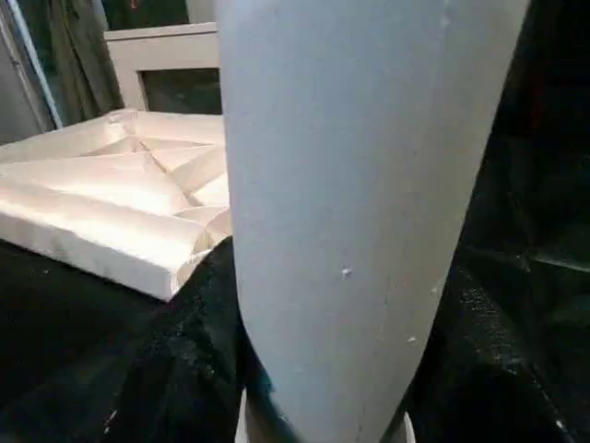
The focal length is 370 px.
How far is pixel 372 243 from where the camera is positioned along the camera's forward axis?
5.2cm
